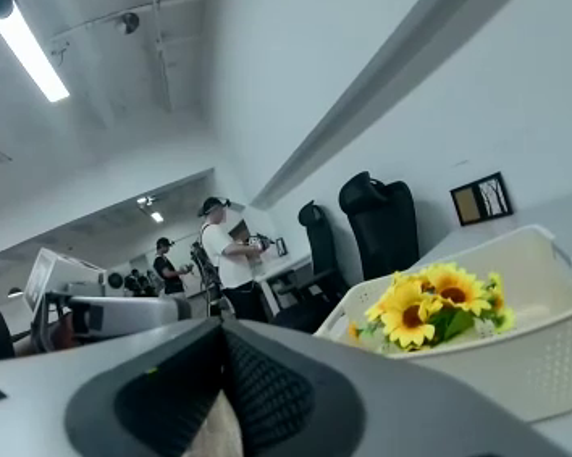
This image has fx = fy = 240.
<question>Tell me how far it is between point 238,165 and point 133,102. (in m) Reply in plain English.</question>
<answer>Going straight from point 238,165 to point 133,102 covers 1.56 m.</answer>
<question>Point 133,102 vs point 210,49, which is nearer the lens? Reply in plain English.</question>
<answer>Comparing point 133,102 with point 210,49, the nearer to the camera is point 210,49.</answer>
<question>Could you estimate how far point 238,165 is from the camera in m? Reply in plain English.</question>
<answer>Looking through the camera, point 238,165 is about 2.62 m away.</answer>
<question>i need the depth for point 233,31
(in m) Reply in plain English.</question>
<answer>The camera sees point 233,31 at a depth of 1.40 m.</answer>
